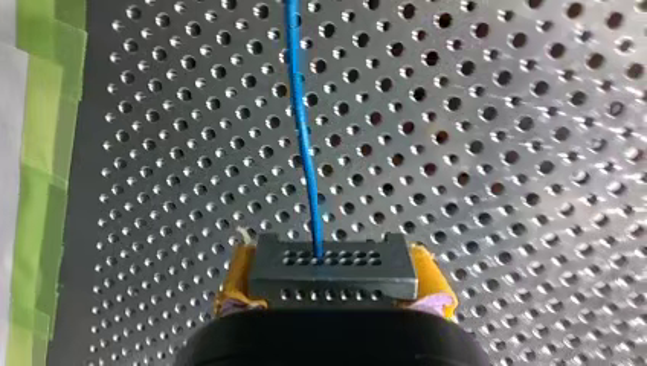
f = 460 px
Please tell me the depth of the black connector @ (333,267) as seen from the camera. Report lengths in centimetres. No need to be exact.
11
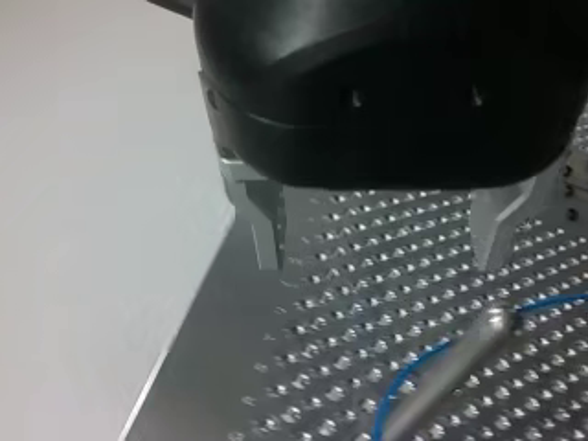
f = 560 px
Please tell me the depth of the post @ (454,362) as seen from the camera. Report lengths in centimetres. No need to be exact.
18
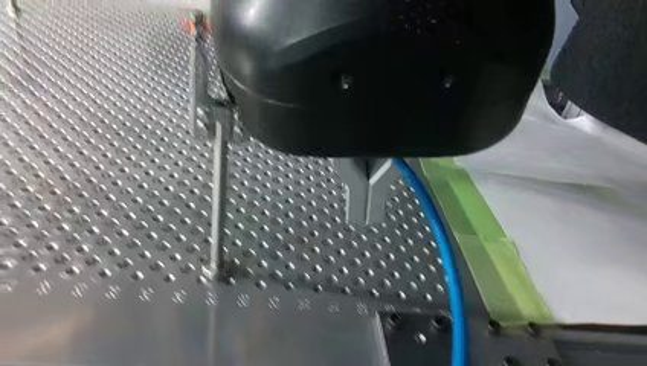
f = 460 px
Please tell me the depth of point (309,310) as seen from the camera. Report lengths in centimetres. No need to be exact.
31
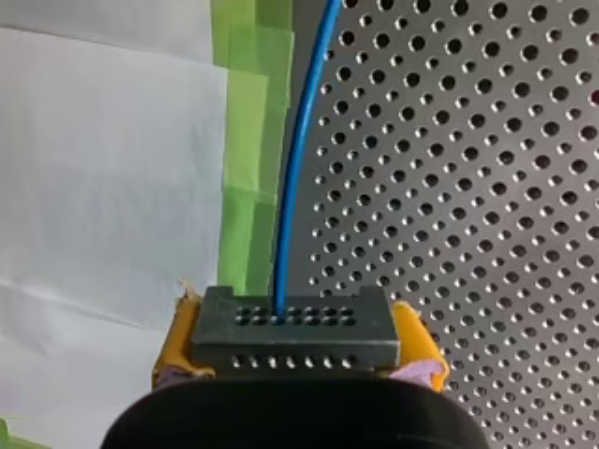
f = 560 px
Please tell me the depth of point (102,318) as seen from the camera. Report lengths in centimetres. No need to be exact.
50
